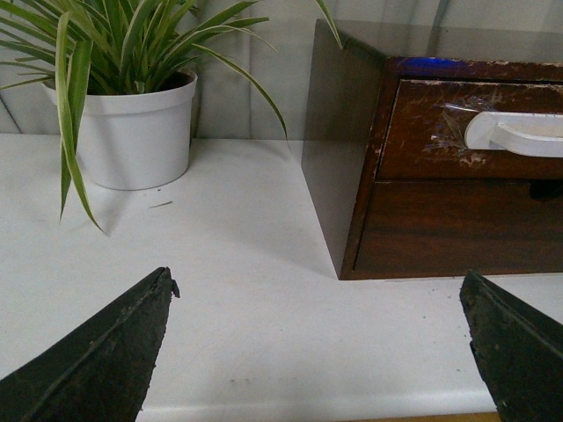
<question>Looking down the gripper's axis, how far ahead of the tips is the pot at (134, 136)? [cm] Number only.</question>
<answer>32.4</answer>
<question>Looking down the gripper's axis, how far ahead of the tips is the drawer at (433, 110)? [cm] Number only.</question>
<answer>17.7</answer>
<question>Left/right offset of the drawer at (433, 110) with respect to the end effector? [cm] Number only. Use signs: + is right.</question>
<answer>10.0</answer>
<question>how much do we shift the wrist sideways to center the fingers on the pot
[cm] Number only. Positive means right.</question>
<answer>-18.1</answer>
